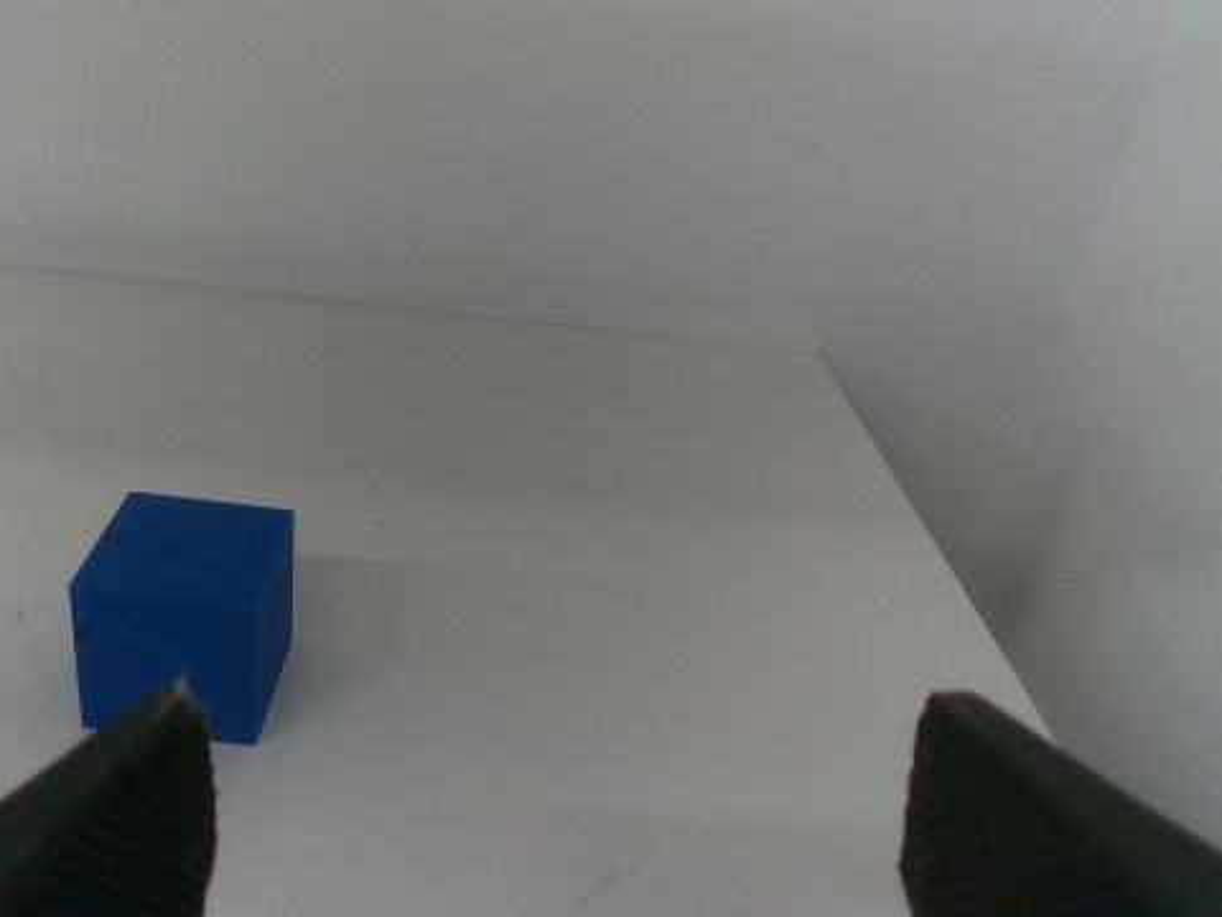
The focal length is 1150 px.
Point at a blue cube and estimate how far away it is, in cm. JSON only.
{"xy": [182, 612], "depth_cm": 31.4}
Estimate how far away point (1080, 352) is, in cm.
65.4
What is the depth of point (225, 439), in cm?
49.7
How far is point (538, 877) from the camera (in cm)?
31.1
